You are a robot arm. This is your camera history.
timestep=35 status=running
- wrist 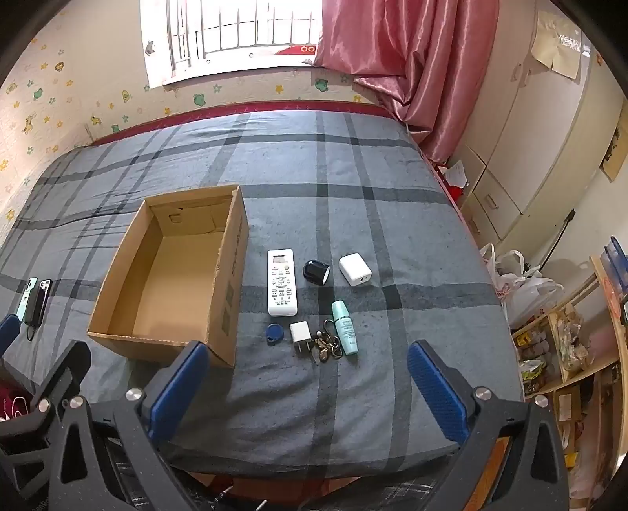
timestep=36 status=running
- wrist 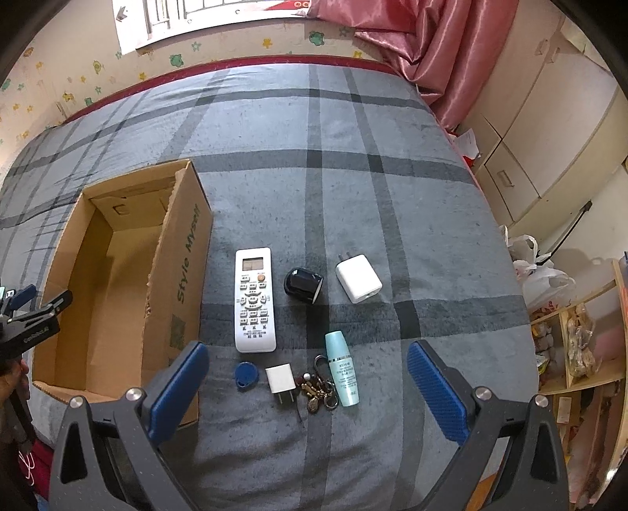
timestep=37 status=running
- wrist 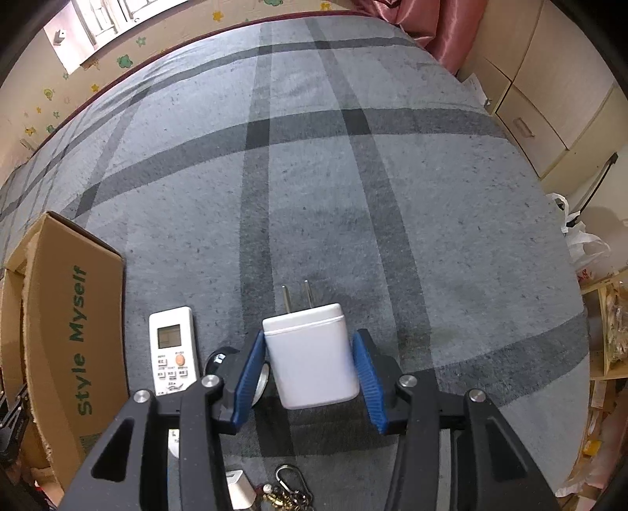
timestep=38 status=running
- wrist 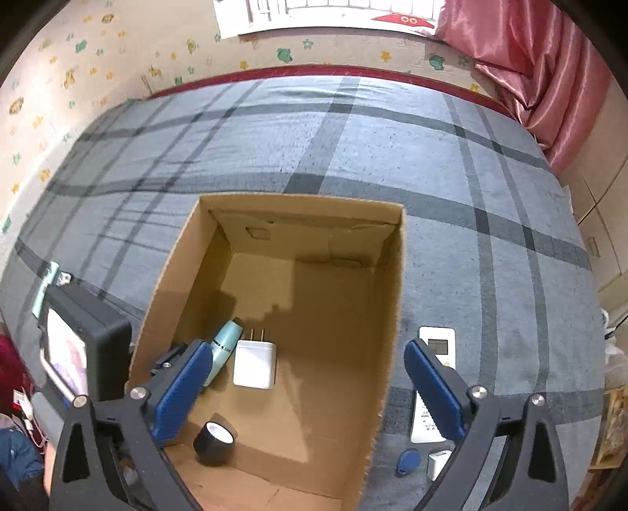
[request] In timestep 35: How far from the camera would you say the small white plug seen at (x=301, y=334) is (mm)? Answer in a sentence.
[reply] The z-distance from the camera to the small white plug seen at (x=301, y=334) is 355 mm.
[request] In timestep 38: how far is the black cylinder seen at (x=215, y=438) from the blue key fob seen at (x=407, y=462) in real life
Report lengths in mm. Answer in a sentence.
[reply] The direct distance between the blue key fob seen at (x=407, y=462) and the black cylinder seen at (x=215, y=438) works out to 208 mm.
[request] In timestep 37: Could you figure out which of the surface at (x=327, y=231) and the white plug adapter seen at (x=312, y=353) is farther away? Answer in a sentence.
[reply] Depth comparison of the surface at (x=327, y=231) and the white plug adapter seen at (x=312, y=353): the farther is the surface at (x=327, y=231).
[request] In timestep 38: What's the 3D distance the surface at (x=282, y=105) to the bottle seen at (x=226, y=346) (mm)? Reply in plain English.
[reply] Straight-line distance, the surface at (x=282, y=105) to the bottle seen at (x=226, y=346): 598 mm.
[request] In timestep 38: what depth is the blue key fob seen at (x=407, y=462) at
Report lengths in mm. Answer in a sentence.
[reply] Seen from the camera, the blue key fob seen at (x=407, y=462) lies at a depth of 187 mm.
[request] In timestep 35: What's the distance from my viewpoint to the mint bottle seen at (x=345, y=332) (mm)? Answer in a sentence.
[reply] In camera coordinates, the mint bottle seen at (x=345, y=332) has a depth of 359 mm.
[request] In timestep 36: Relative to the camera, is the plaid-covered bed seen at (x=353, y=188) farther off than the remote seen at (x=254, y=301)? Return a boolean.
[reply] True
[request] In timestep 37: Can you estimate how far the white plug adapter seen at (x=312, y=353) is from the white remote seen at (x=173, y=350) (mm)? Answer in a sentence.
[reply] Going straight from the white remote seen at (x=173, y=350) to the white plug adapter seen at (x=312, y=353) covers 135 mm.
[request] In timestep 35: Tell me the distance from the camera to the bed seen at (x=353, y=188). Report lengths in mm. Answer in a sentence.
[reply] Along the camera's viewing axis, the bed seen at (x=353, y=188) is 586 mm out.
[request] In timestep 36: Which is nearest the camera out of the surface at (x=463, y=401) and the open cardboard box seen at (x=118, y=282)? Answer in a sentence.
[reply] Of the surface at (x=463, y=401) and the open cardboard box seen at (x=118, y=282), the lower depth value goes to the surface at (x=463, y=401).
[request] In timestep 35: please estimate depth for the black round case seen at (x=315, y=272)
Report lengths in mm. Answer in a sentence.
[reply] Measured from the camera, the black round case seen at (x=315, y=272) is 408 mm away.
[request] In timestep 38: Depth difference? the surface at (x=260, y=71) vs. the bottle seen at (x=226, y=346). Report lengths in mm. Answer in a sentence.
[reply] The depth of the surface at (x=260, y=71) exceeds that of the bottle seen at (x=226, y=346) by 602 mm.
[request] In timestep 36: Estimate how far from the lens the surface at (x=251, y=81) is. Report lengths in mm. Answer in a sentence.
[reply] From where the picture was taken, the surface at (x=251, y=81) is about 545 mm away.
